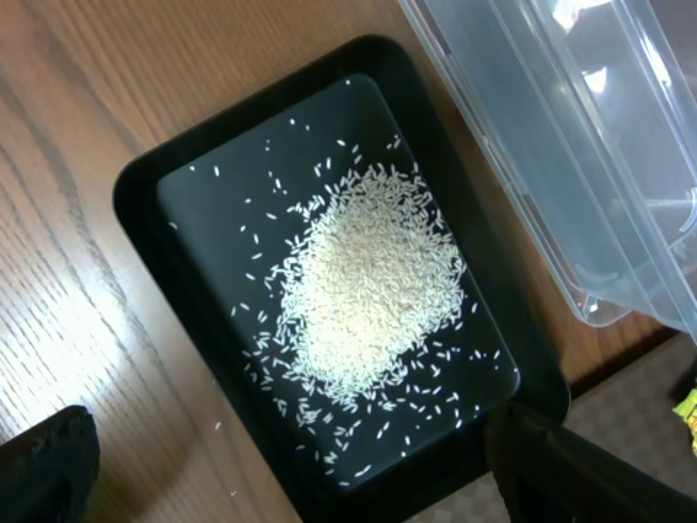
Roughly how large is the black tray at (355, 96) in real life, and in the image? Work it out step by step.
True span ≈ 29.0 cm
Edge pixels: (244, 102), (454, 488)
Apparent span = √((454 - 244)² + (488 - 102)²) = 439 px
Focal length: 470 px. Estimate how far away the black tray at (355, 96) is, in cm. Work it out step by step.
Distance from the camera = focal length · true span / apparent span = 470 · 29.0 / 439 = 31.0 cm
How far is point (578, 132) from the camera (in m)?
0.229
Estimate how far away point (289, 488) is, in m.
0.312
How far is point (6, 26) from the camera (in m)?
0.279
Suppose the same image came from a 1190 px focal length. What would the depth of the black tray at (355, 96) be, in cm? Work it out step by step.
Distance from the camera = focal length · true span / apparent span = 1190 · 29.0 / 439 = 78.6 cm
